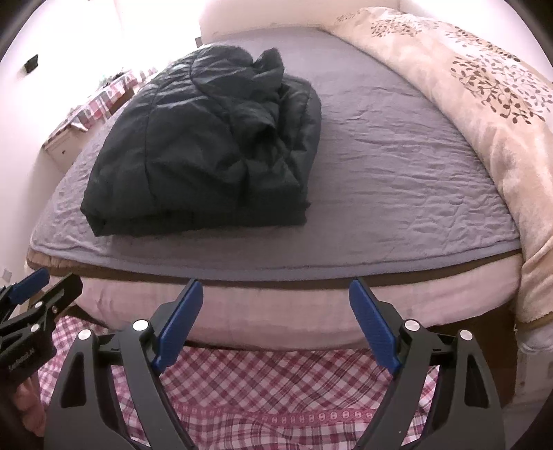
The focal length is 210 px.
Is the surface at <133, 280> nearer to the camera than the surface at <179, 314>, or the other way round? The surface at <179, 314>.
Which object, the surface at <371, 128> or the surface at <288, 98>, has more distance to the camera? The surface at <371, 128>.
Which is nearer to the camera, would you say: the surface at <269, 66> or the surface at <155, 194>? The surface at <155, 194>.
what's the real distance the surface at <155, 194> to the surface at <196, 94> 11.1 cm.
